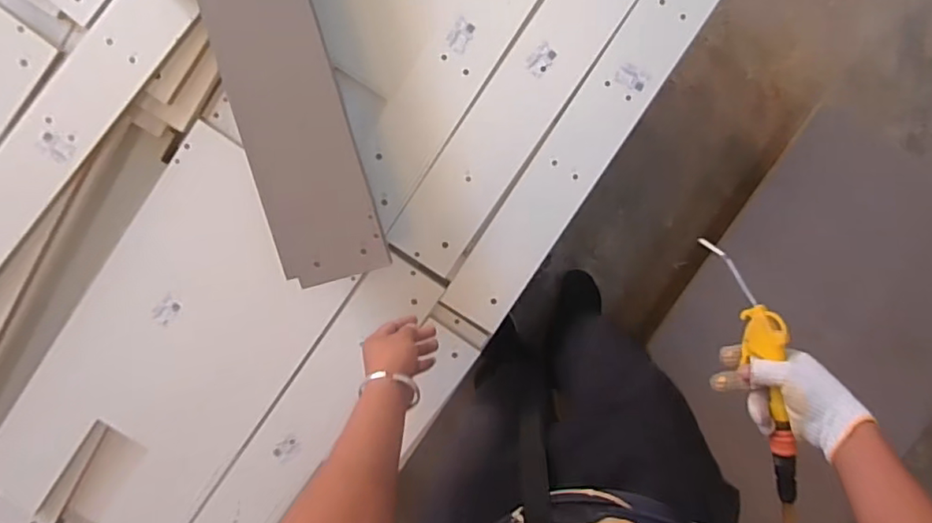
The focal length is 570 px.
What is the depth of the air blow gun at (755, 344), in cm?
66.7
